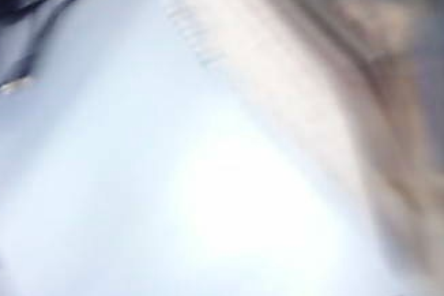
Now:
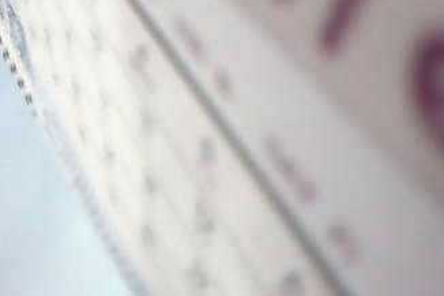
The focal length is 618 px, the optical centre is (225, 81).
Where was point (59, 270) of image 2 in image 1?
[169, 194]
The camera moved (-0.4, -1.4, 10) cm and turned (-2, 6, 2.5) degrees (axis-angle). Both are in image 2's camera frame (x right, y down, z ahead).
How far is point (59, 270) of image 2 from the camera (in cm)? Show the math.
In image 1: (169, 194)
Lens distortion: small
Corrected for the turn = (169, 194) rotated by (2, -6, -2.5) degrees = (108, 177)
Shift in y = 177 - 270 = -93 px
Pixels from centre = 177 - 81 = 96 px
Depth = (focal length · move down - pixels from centre · move ahead) / shift = (618 · (-1.4) - 96 · 10) / (-93) = (-865.2 - 960) / (-93) = -1825.2 / (-93) = 19.6 cm
